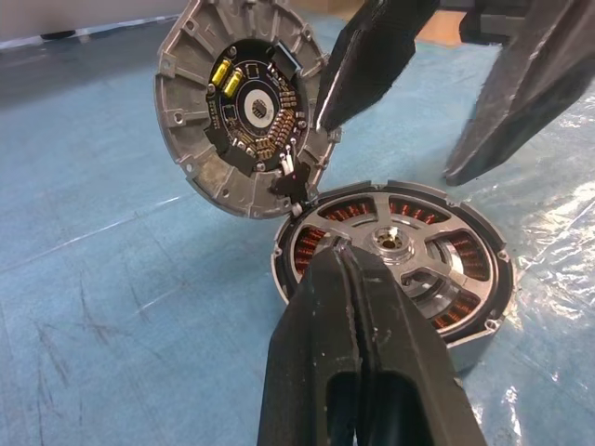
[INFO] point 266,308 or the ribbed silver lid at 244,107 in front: The ribbed silver lid at 244,107.
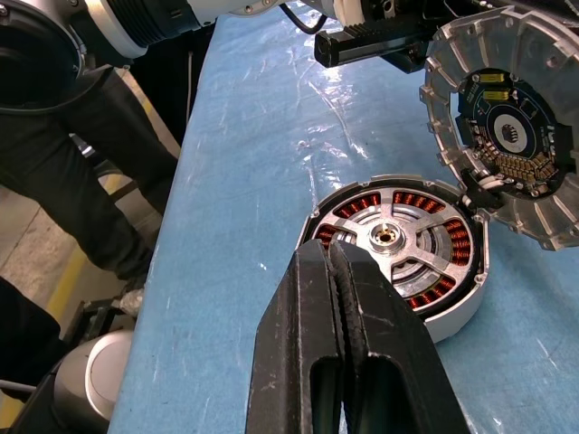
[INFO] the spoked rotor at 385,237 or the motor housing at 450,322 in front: The motor housing.
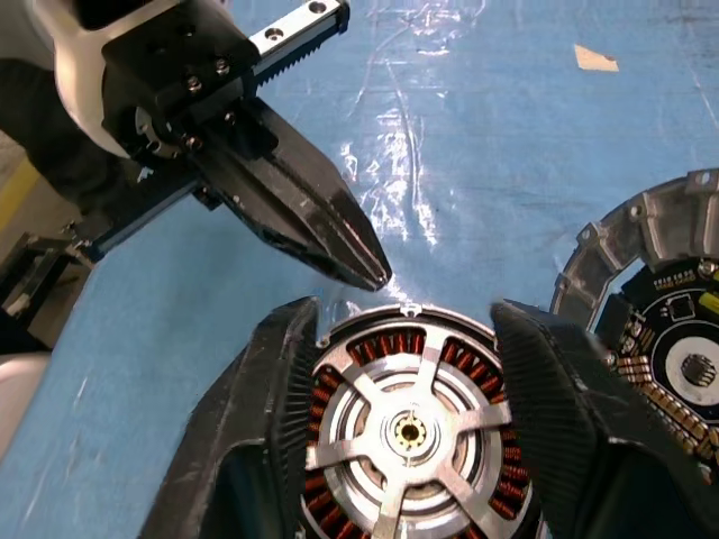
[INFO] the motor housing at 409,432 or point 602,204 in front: The motor housing at 409,432.
